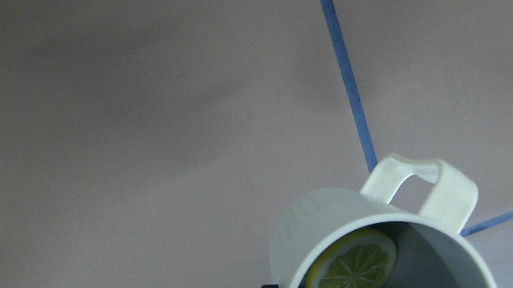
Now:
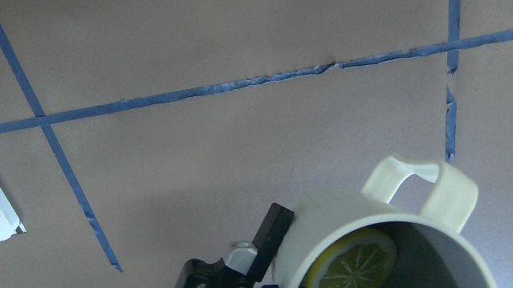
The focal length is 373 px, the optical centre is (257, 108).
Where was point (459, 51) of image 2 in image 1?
hidden
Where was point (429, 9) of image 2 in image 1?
hidden
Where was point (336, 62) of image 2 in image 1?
hidden
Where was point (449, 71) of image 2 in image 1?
hidden
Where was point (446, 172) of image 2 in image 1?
moved
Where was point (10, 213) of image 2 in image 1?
out of view
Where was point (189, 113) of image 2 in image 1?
out of view
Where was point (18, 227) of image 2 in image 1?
out of view
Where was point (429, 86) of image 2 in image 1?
hidden
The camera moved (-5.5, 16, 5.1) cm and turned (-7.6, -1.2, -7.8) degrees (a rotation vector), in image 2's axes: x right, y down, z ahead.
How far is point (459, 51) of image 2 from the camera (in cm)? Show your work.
In image 1: hidden, so can't triangulate
Estimated depth ~ 34.5 cm
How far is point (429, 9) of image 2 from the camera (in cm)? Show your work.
In image 1: hidden, so can't triangulate
Estimated depth ~ 32.9 cm
